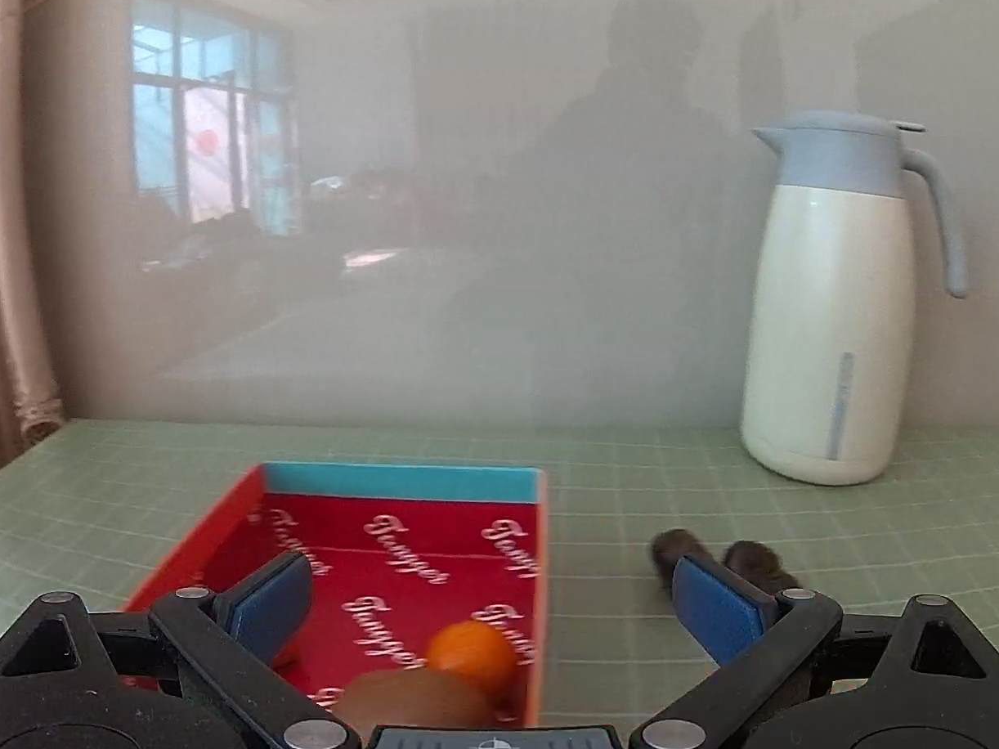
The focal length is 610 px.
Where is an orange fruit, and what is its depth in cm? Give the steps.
Pixel: (476, 653)
Endpoints: (437, 633), (516, 680)
Size in pixels = √((516 - 437)² + (680 - 633)²) = 92 px
True size ≈ 3.7 cm
Distance from the camera = focal length · true size / size in pixels = 610 · 3.7 / 92 = 24.5 cm
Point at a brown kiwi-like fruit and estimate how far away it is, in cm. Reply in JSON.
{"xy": [414, 698], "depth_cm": 19.3}
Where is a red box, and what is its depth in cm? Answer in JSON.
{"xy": [406, 559], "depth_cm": 34.3}
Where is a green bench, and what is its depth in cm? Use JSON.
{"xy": [864, 543], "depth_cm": 33.0}
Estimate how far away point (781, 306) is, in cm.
38.8
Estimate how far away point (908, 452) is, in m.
0.434
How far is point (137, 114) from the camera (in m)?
0.502
